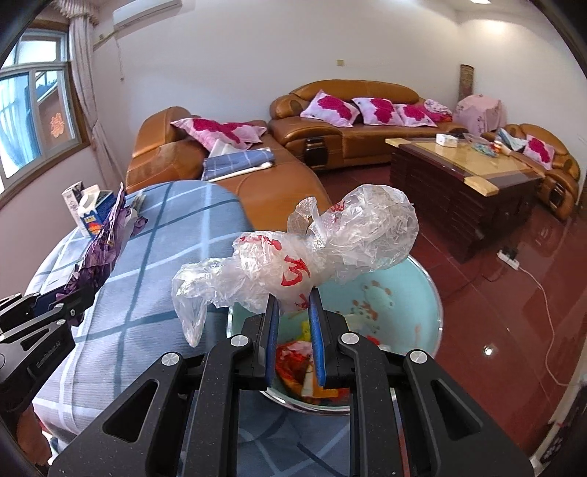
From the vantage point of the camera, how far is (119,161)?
2016 mm

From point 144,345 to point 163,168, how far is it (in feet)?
3.713

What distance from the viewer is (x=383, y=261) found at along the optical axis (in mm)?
106

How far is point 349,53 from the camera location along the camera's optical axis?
80.22 inches

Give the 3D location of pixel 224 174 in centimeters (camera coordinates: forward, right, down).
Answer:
(106.9, -32.8, -33.2)

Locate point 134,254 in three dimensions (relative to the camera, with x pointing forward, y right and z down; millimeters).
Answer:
(304, -253, 22)

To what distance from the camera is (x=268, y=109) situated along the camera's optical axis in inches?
89.66

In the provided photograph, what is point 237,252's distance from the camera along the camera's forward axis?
4.52 inches

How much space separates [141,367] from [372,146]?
2096 millimetres

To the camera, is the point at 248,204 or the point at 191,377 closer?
the point at 191,377

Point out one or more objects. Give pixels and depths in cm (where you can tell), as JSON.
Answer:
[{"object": "light-blue trash bin", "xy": [422, 294], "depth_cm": 22.0}, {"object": "crumpled clear plastic bag", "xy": [312, 264]}]

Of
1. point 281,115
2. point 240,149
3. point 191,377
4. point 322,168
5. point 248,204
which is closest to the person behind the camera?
point 191,377

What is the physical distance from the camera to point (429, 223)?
1.168 meters

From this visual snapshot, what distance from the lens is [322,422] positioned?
271 millimetres

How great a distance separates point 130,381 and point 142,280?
0.487ft

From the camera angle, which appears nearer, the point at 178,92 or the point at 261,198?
the point at 261,198

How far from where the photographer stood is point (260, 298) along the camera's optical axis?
11.1 cm

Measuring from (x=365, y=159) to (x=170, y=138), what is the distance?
159.2 centimetres
